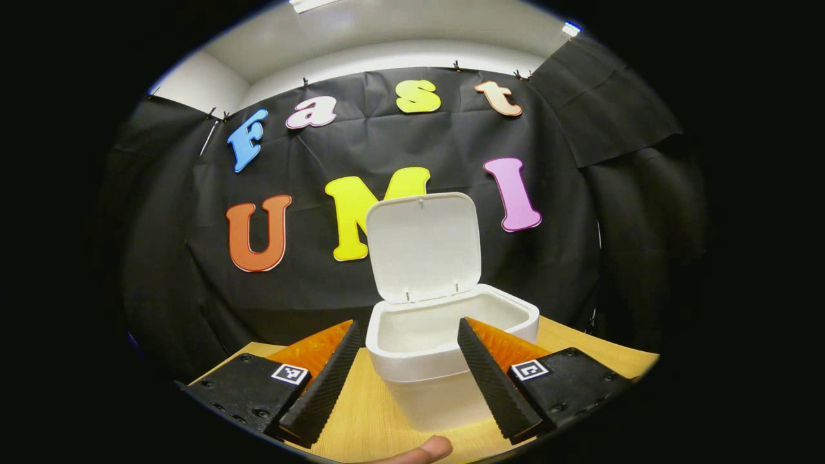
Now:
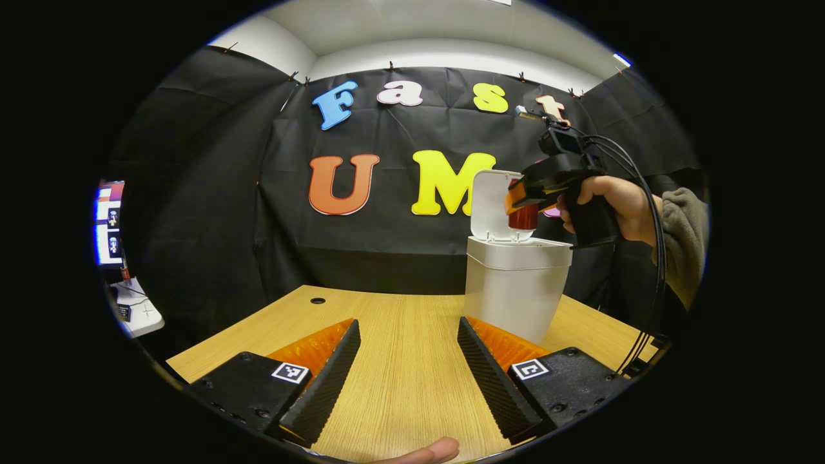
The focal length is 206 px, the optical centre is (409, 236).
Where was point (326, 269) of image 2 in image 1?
[265, 328]
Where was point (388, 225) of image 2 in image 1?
[312, 278]
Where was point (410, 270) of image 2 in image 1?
hidden
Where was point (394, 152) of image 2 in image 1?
[307, 187]
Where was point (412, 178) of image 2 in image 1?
[328, 216]
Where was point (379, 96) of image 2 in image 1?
[288, 122]
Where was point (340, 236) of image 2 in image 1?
[266, 294]
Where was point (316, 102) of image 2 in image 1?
[230, 140]
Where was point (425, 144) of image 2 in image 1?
[339, 170]
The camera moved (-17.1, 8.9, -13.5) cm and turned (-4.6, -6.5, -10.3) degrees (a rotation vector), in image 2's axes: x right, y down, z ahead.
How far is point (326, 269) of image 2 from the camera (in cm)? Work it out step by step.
In image 1: (265, 328)
Lens distortion: too large to triangulate
Estimated depth ≈ 71.4 cm
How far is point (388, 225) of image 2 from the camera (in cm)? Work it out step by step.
In image 1: (312, 278)
Lens distortion: too large to triangulate
Estimated depth ≈ 73.5 cm
